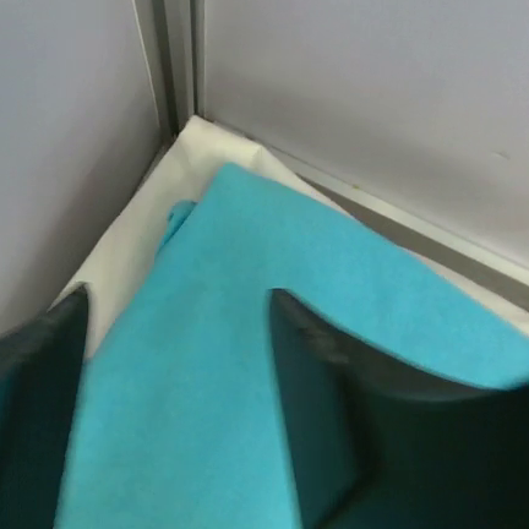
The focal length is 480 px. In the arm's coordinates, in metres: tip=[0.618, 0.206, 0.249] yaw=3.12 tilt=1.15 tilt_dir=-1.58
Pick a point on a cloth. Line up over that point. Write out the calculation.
Cloth: pixel (178, 446)
Spot straight below the gripper: (190, 328)
Gap right in the picture ≈ -0.007 m
Gap up in the picture ≈ -0.058 m
Picture right, in the arm's axes = (cos(yaw), sin(yaw)) = (cos(3.12), sin(3.12)) = (-1.000, 0.022)
Picture up, in the arm's axes = (-sin(yaw), cos(yaw)) = (-0.022, -1.000)
Move = gap right × picture right + gap up × picture up = -0.007 × (-1.000, 0.022) + (-0.058) × (-0.022, -1.000) = (0.008, 0.058) m
Goal = tip + move = (0.618, 0.206) + (0.008, 0.058) = (0.626, 0.264) m
Length of the move = √(0.008² + 0.058²) = 0.059 m
Lined up to begin with (within 0.02 m)? 0.059 ≥ 0.02, so no
